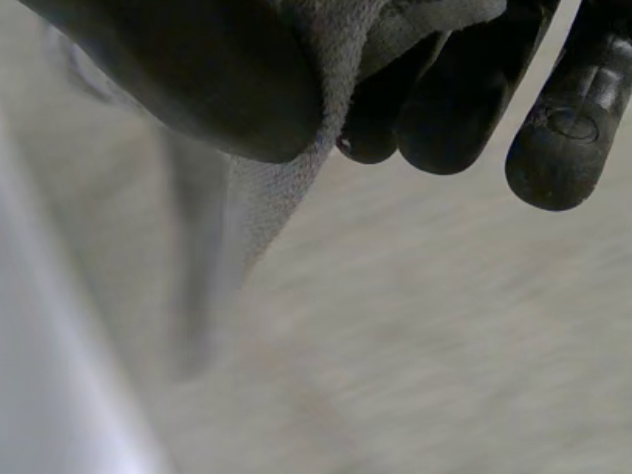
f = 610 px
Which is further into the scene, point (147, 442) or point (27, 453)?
point (147, 442)
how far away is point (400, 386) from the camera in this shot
53.8 cm
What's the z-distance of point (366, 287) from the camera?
55.3 cm
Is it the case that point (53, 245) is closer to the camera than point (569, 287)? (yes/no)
no
